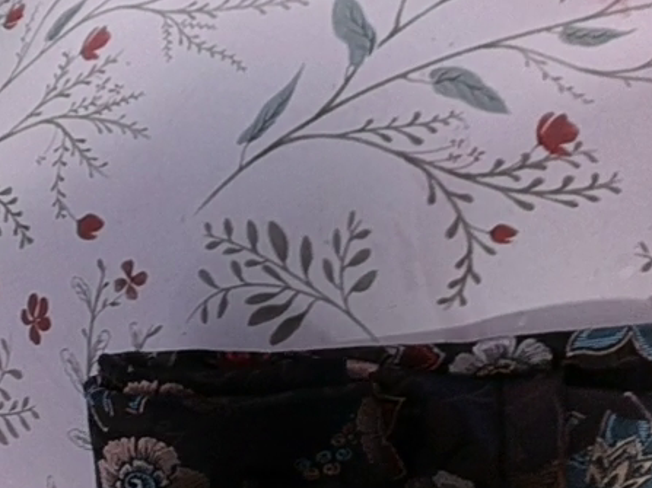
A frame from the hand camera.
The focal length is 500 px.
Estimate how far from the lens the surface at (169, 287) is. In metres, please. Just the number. 0.14
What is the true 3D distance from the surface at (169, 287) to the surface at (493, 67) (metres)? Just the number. 0.11
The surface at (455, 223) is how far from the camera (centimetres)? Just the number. 12
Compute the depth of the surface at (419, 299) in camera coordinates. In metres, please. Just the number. 0.12
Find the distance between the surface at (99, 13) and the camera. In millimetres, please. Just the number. 172
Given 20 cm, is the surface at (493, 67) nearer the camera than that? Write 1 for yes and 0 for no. 1
